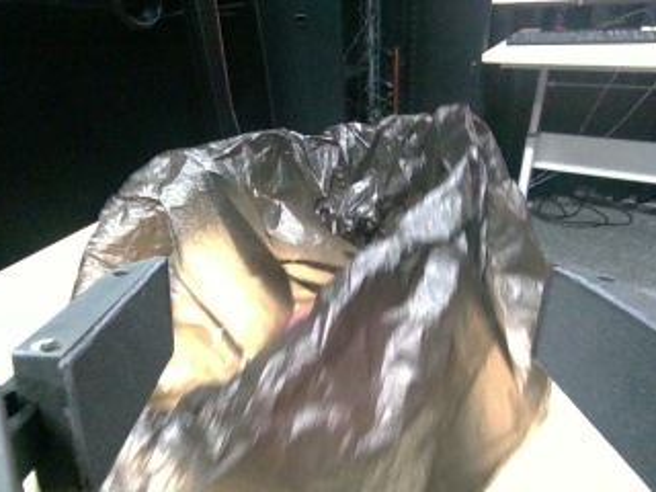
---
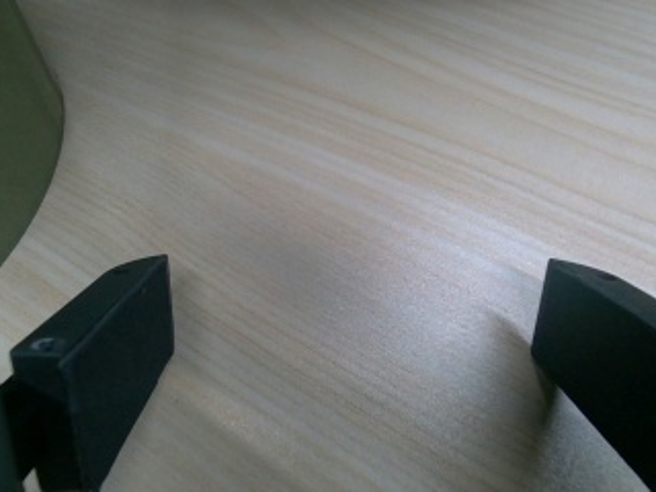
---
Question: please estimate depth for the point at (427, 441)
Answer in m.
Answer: 0.09

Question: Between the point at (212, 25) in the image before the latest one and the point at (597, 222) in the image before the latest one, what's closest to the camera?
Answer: point at (212, 25) in the image before the latest one

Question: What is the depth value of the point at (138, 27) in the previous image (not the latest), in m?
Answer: 1.26

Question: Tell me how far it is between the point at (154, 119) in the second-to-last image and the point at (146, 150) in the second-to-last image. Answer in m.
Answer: 0.10

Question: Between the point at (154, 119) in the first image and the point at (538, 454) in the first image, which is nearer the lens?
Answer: point at (538, 454) in the first image

